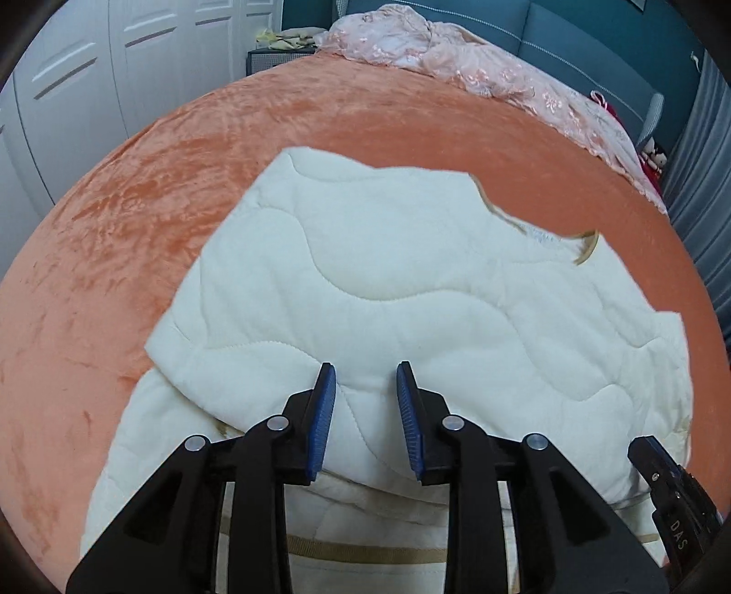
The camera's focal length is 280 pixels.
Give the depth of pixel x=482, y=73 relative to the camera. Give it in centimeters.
71.3
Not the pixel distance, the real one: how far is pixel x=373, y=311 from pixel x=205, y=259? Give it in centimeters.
10.8
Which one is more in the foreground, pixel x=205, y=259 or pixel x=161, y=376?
pixel x=161, y=376
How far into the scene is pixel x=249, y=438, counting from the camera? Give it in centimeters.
6.7
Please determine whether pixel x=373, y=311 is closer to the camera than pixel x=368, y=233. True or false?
true
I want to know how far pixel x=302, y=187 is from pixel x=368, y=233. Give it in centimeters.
6.5
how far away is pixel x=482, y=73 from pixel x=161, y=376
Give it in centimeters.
117.5
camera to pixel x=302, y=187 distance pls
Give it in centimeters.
19.6
